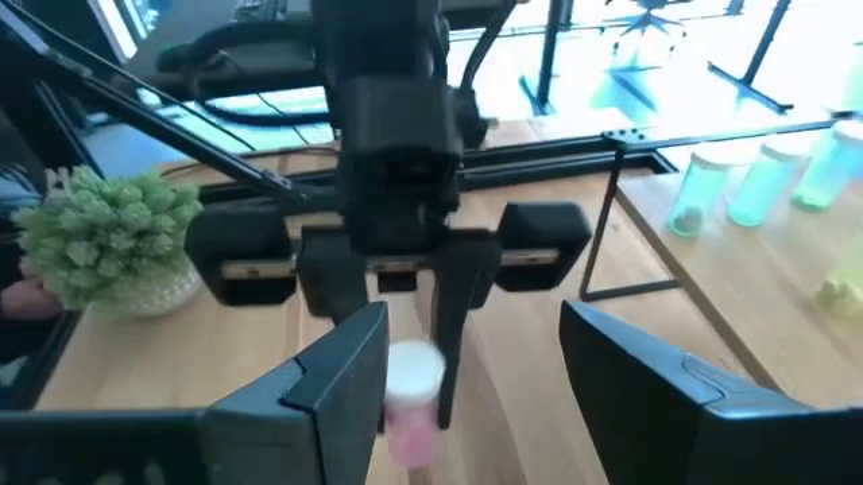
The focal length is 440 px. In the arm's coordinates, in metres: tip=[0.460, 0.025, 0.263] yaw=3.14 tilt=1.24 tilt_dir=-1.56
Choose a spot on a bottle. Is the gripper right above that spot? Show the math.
Bottle: pixel (413, 403)
Spot straight below the gripper: below the image
Offset right in the image ≈ -0.023 m
Offset up in the image ≈ 0.016 m
Image right, in the arm's axes = (cos(yaw), sin(yaw)) = (cos(3.14), sin(3.14)) = (-1.000, 0.002)
Image up, in the arm's axes = (-sin(yaw), cos(yaw)) = (-0.002, -1.000)
Move = offset right × image right + offset up × image up = -0.023 × (-1.000, 0.002) + 0.016 × (-0.002, -1.000) = (0.023, -0.016) m
Target = tip + move = (0.460, 0.025) + (0.023, -0.016) = (0.483, 0.009) m
Length of the move = √(0.023² + (-0.016)²) = 0.028 m
Lined up (within 0.02 m)? 0.028 ≥ 0.02, so no
